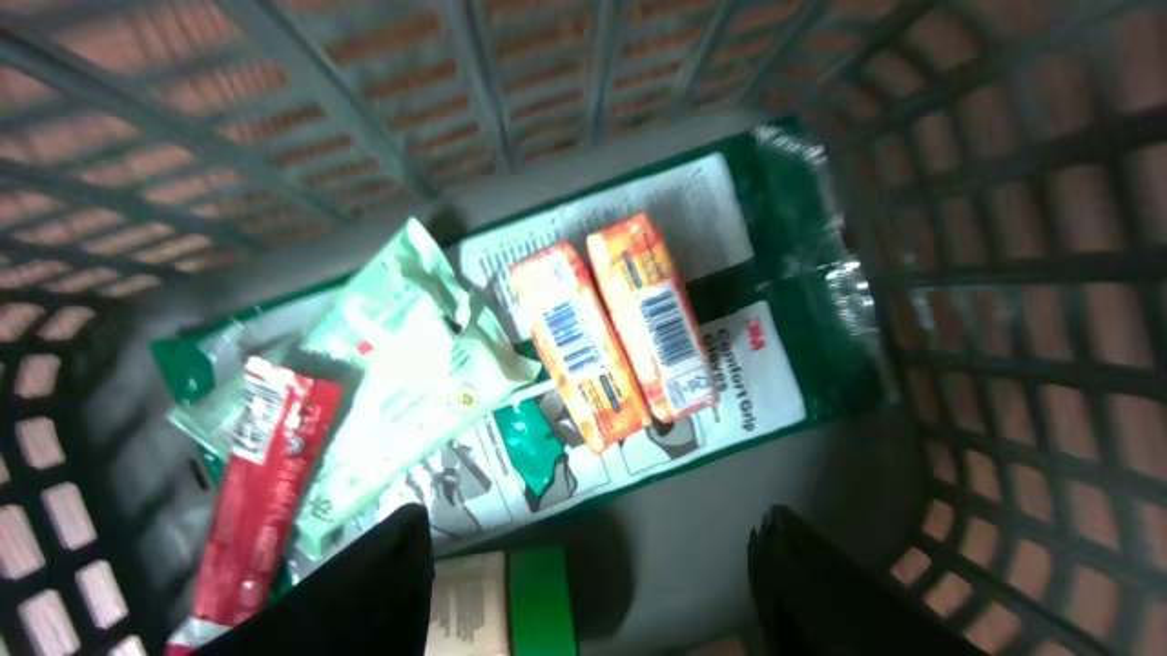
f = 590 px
To move the orange packet at (580, 354) onto the spot where the pale green pouch at (411, 328) is, which way and how far in camera left/right, up/down and forward/back? (in centimetres) -> 6.8 centimeters left, 0.9 centimeters up and 2.6 centimeters forward.
Is the width of the orange packet shorter than 6.3 centimeters? -> Yes.
